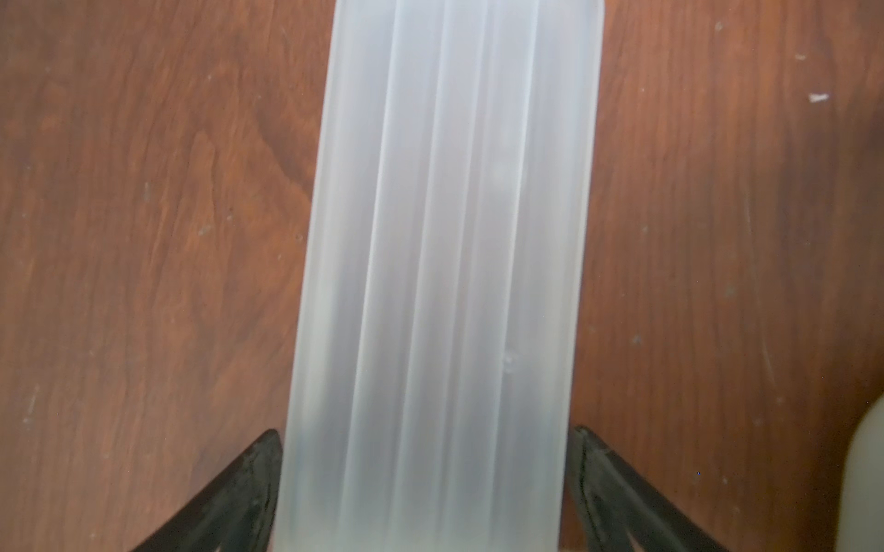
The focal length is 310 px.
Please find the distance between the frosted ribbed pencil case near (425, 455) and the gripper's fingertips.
0.003 metres.
